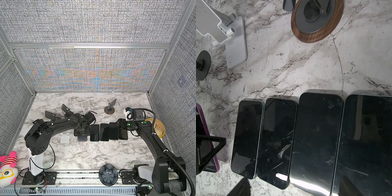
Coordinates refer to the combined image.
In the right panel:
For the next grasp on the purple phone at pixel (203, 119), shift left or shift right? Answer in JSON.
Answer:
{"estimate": "left"}
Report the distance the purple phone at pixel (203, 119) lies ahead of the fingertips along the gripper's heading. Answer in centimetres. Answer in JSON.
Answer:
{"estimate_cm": 15.9}
